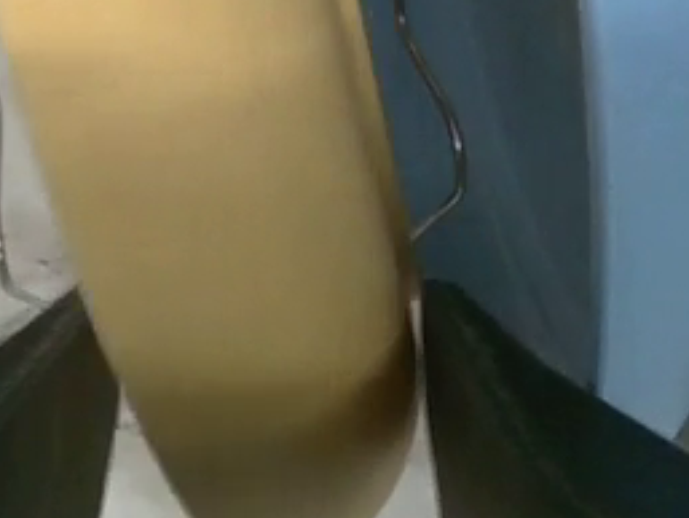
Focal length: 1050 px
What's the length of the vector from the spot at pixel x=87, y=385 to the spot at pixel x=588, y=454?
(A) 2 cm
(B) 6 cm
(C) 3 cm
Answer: B
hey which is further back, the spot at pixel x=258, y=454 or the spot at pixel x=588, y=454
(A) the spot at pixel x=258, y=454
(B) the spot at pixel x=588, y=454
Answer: A
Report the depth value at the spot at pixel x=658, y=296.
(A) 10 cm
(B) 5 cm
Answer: A
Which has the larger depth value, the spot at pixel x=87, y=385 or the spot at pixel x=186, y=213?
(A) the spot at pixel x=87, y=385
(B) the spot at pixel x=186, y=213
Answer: A
